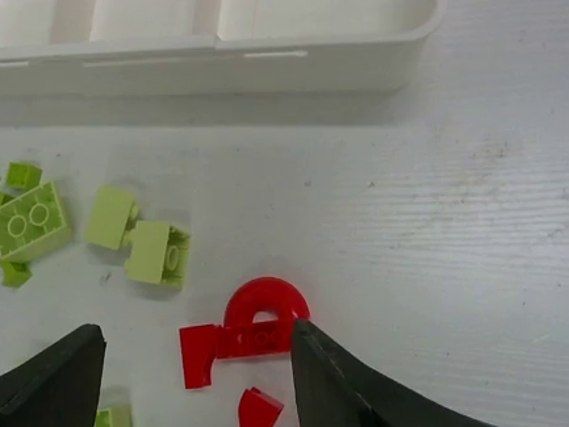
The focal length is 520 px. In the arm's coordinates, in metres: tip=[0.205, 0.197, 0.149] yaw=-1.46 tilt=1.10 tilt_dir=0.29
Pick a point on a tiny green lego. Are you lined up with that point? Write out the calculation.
Tiny green lego: pixel (157, 262)
Where the gripper would land if it went straight down: (277, 348)
Error right in the picture ≈ -0.057 m
Error up in the picture ≈ 0.044 m
Picture right, in the arm's axes = (cos(yaw), sin(yaw)) = (cos(-1.46), sin(-1.46)) = (0.111, -0.994)
Picture up, in the arm's axes = (-sin(yaw), cos(yaw)) = (0.994, 0.111)
Move = error right × picture right + error up × picture up = -0.057 × (0.111, -0.994) + 0.044 × (0.994, 0.111) = (0.037, 0.062) m
New position = tip + move = (0.205, 0.197) + (0.037, 0.062) = (0.242, 0.259) m
Distance to move = √(0.037² + 0.062²) = 0.072 m
Lined up (within 0.02 m)? 0.072 ≥ 0.02, so no
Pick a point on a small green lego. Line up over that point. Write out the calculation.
Small green lego: pixel (113, 217)
Where the gripper would land if it went straight down: (277, 348)
Error right in the picture ≈ -0.082 m
Error up in the picture ≈ 0.069 m
Picture right, in the arm's axes = (cos(yaw), sin(yaw)) = (cos(-1.46), sin(-1.46)) = (0.111, -0.994)
Picture up, in the arm's axes = (-sin(yaw), cos(yaw)) = (0.994, 0.111)
Move = error right × picture right + error up × picture up = -0.082 × (0.111, -0.994) + 0.069 × (0.994, 0.111) = (0.059, 0.089) m
New position = tip + move = (0.205, 0.197) + (0.059, 0.089) = (0.264, 0.286) m
Distance to move = √(0.059² + 0.089²) = 0.107 m
Lined up before moving (within 0.02 m)? 0.107 ≥ 0.02, so no
